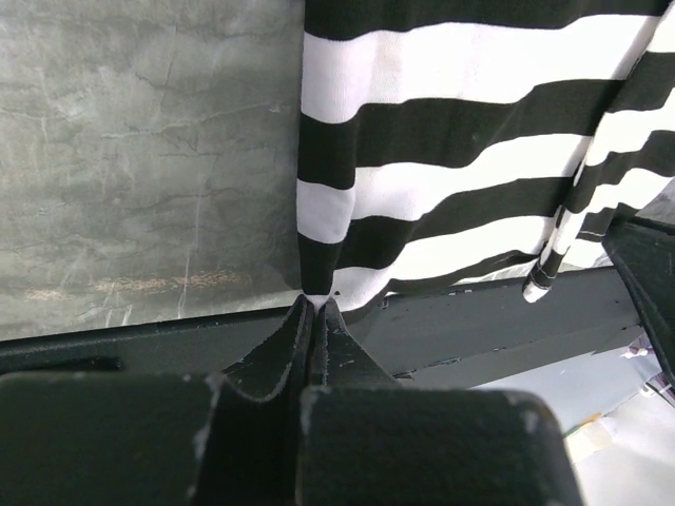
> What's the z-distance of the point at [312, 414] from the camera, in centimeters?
Approximately 3.2cm
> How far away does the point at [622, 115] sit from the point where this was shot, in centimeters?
Approximately 13.9cm
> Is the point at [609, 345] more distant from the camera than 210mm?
Yes
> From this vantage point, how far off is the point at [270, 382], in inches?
Approximately 2.9in
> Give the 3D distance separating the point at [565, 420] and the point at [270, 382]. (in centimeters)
Approximately 71.3cm
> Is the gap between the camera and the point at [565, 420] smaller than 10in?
No
